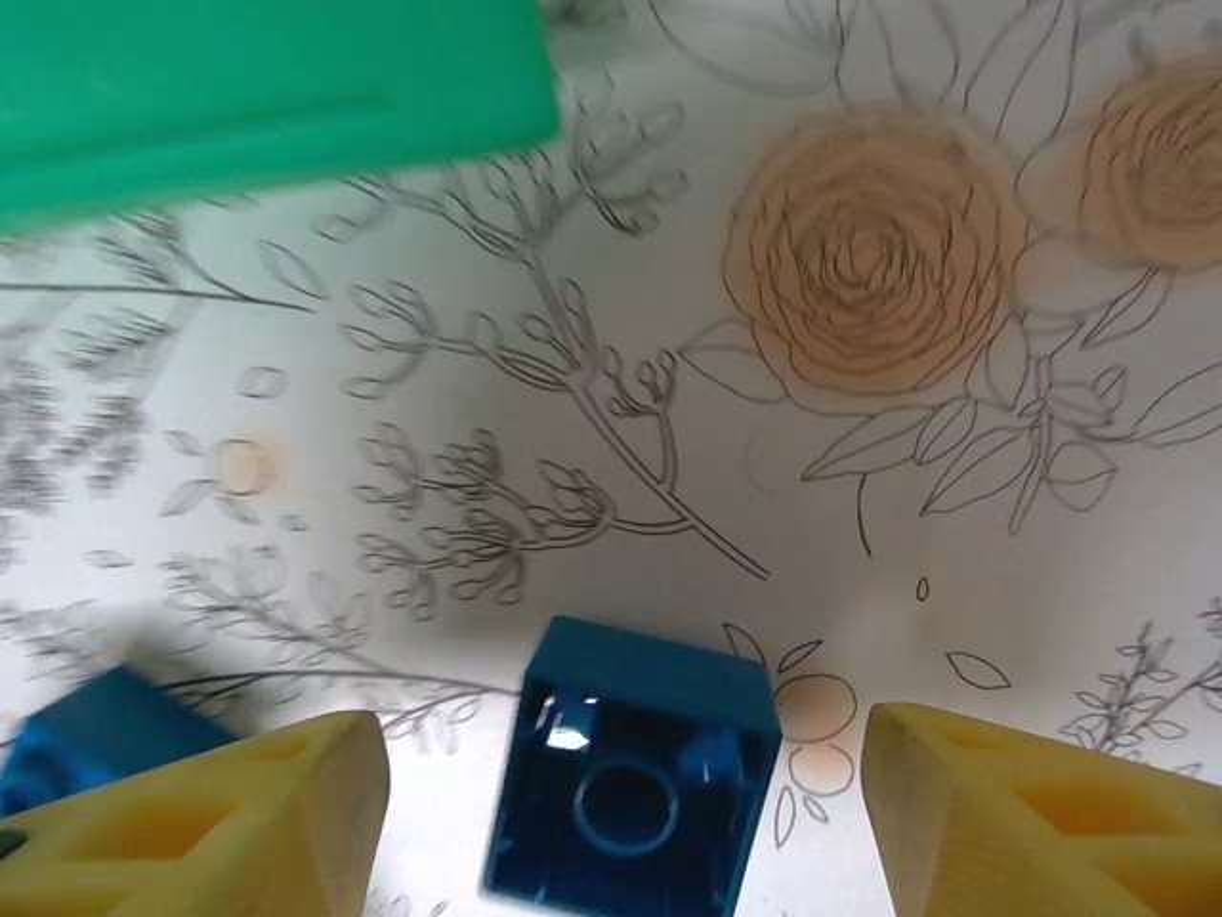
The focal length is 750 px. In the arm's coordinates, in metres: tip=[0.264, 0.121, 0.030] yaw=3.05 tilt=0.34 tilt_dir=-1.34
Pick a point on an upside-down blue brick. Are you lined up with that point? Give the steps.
Upside-down blue brick: pixel (636, 793)
Going straight down, the gripper lands at: (627, 737)
Gap right in the image ≈ 0.001 m
Gap up in the image ≈ -0.008 m
Image right, in the arm's axes = (cos(yaw), sin(yaw)) = (cos(3.05), sin(3.05)) = (-0.996, 0.091)
Image up, in the arm's axes = (-sin(yaw), cos(yaw)) = (-0.091, -0.996)
Move = gap right × image right + gap up × image up = 0.001 × (-0.996, 0.091) + (-0.008) × (-0.091, -0.996) = (0.000, 0.008) m
Target = tip + move = (0.264, 0.121) + (0.000, 0.008) = (0.264, 0.129) m
Length of the move = √(0.000² + 0.008²) = 0.008 m
Lined up (within 0.02 m)? 0.008 < 0.02, so yes
